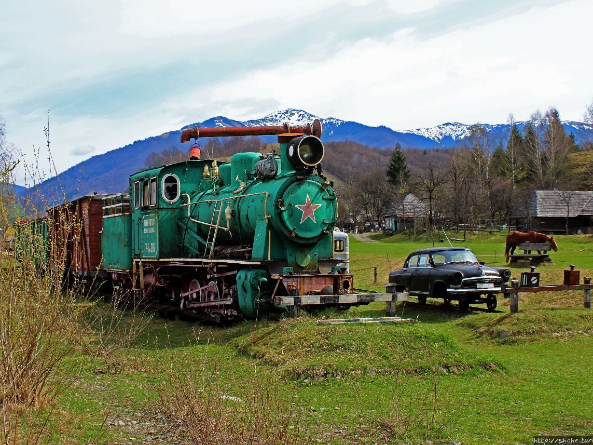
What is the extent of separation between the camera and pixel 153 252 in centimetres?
1727

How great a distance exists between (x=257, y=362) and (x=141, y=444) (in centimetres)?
419

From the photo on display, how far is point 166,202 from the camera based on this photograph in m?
17.4

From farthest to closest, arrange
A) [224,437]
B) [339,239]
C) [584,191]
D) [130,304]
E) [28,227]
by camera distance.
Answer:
[584,191] → [130,304] → [339,239] → [28,227] → [224,437]

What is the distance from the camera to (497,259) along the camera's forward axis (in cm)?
3072

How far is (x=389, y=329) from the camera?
34.7 feet

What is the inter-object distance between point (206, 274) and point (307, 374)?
7.05 m

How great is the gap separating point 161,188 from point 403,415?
40.7 feet

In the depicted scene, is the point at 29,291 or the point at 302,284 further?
the point at 302,284

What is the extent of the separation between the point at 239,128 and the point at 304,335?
9365 mm

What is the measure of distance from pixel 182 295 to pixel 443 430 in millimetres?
11332

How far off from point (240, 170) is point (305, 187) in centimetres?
345

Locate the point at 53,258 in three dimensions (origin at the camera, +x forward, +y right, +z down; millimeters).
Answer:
(7132, -3107, 463)

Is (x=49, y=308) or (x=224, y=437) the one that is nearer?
(x=224, y=437)

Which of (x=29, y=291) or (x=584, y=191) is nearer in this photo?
(x=29, y=291)

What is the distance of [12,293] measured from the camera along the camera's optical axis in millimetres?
6263

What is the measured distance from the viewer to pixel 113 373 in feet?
31.7

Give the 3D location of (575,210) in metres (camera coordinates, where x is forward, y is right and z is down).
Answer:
(64.15, 31.57, -1.35)

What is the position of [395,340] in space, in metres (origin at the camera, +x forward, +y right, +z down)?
(10.12, 1.77, 2.12)

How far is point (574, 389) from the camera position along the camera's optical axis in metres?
8.46

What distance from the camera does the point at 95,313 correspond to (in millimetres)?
16930

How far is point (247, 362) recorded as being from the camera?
1057 cm

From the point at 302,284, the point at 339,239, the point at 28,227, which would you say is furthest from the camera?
the point at 339,239
